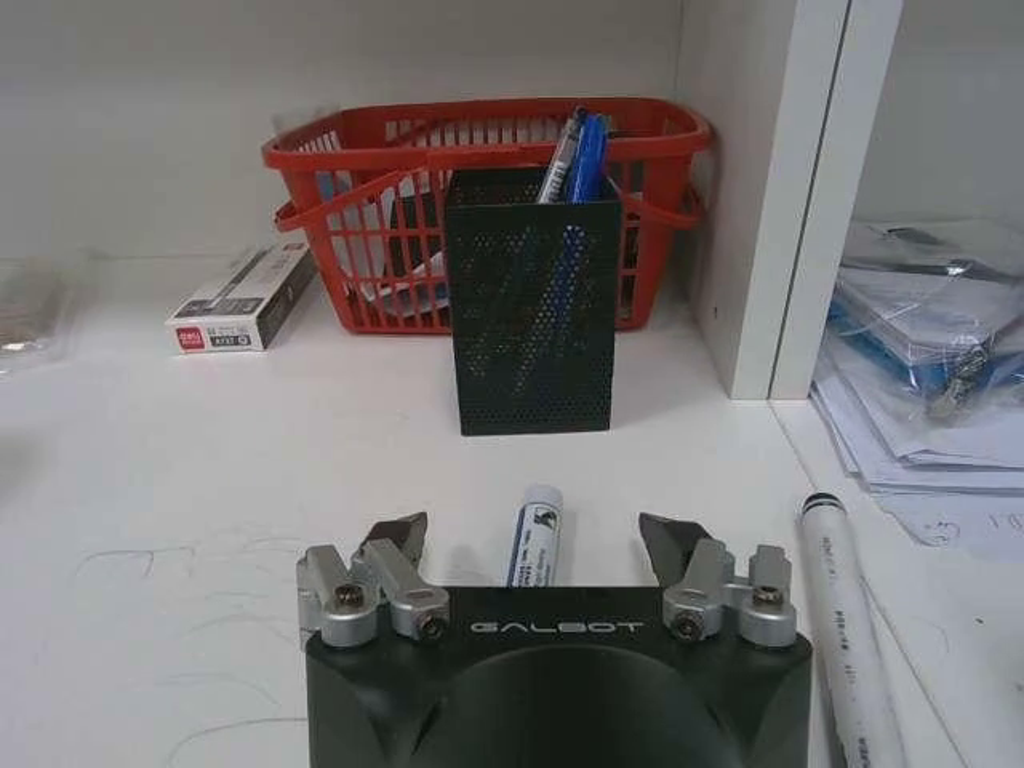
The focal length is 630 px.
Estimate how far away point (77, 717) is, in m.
0.186
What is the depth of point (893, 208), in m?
0.493
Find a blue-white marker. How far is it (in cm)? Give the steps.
Pixel: (532, 536)
Opposite edges: (515, 534), (559, 540)
Apparent span = sqrt((559 - 515)**2 + (540 - 534)**2) = 44 px
Physical span ~ 1.6 cm
Distance = focal length * physical span / apparent span = 630 * 1.6 / 44 = 22.9 cm
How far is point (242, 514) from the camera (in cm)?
25.9
